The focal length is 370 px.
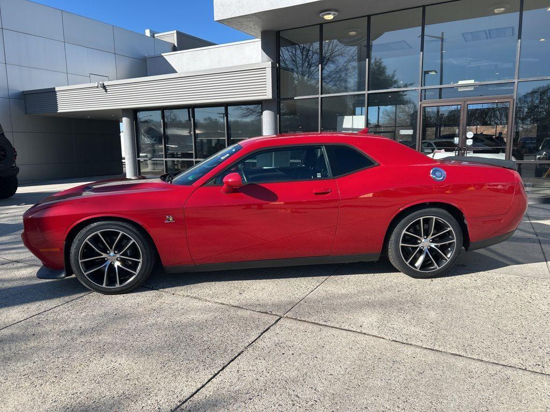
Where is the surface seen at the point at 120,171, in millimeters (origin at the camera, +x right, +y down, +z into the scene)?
(-9162, -2055, 22062)

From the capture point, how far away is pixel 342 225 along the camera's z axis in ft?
12.0

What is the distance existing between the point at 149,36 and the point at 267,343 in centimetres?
2271

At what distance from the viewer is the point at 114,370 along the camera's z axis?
7.92ft

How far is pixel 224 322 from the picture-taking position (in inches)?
118

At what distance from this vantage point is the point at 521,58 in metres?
8.81

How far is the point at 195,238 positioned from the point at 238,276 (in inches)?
29.5

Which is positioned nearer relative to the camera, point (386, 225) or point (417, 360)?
point (417, 360)

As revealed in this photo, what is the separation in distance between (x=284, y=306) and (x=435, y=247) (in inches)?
67.7

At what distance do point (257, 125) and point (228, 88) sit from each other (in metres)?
1.44

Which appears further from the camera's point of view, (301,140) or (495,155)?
(495,155)

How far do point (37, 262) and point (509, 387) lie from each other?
16.8ft

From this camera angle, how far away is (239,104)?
12031mm

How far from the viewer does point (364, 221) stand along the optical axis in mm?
3693

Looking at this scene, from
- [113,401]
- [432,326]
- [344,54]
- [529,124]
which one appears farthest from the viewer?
[344,54]

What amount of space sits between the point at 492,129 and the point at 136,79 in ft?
36.2

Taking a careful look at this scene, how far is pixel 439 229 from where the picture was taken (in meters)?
3.86

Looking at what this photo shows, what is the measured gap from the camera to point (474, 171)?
382 centimetres

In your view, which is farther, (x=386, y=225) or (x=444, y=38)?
(x=444, y=38)

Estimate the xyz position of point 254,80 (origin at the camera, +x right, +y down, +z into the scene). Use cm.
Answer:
(-60, -372, 1099)

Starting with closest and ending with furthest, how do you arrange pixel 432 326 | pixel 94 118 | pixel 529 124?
1. pixel 432 326
2. pixel 529 124
3. pixel 94 118

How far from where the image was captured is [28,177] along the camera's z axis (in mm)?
16969

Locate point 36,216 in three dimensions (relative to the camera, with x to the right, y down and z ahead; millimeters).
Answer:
(-2268, 105, 3533)
